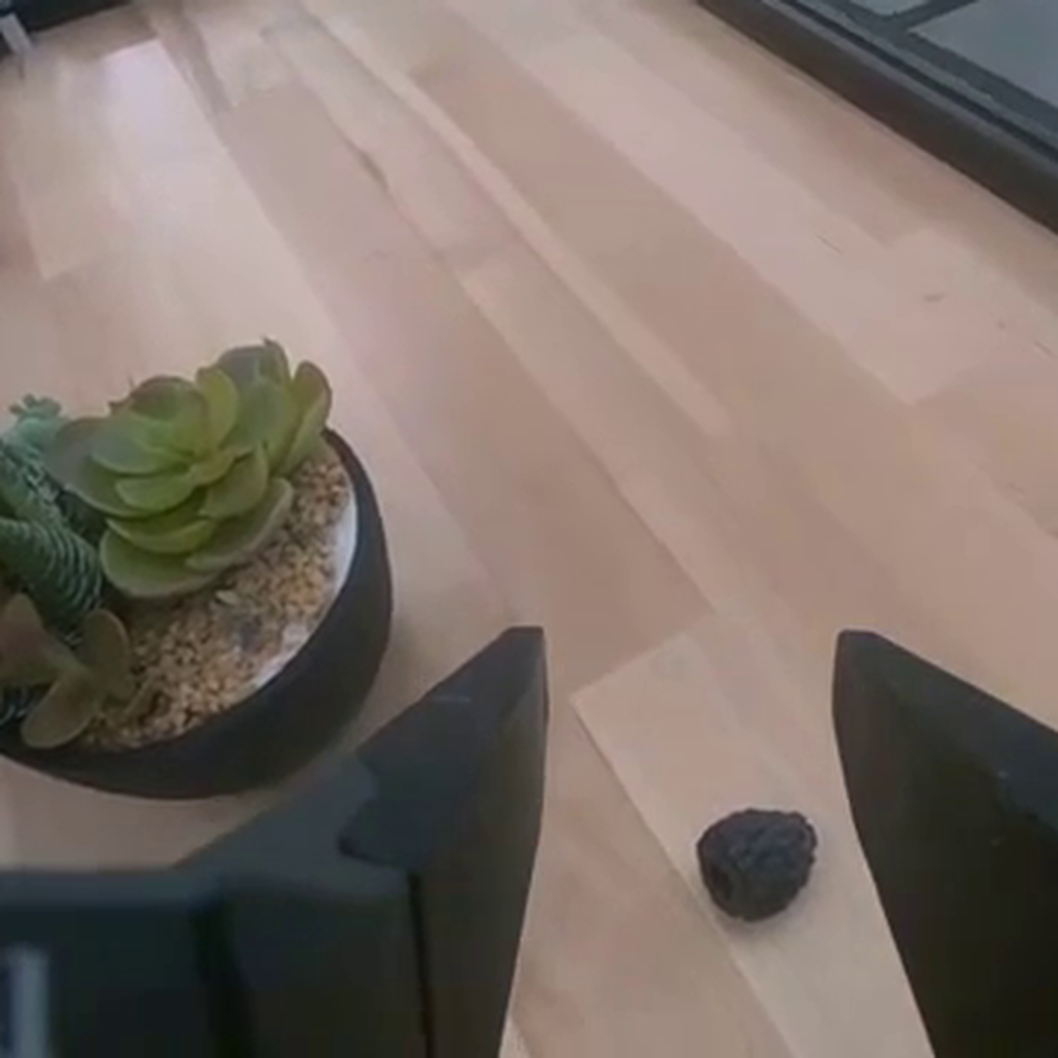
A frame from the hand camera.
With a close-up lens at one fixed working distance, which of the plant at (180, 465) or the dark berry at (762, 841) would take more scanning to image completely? the plant
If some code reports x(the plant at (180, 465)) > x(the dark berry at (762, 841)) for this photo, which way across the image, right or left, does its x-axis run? left
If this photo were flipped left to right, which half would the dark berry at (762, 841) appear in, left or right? left
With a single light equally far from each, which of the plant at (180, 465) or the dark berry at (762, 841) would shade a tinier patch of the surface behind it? the dark berry
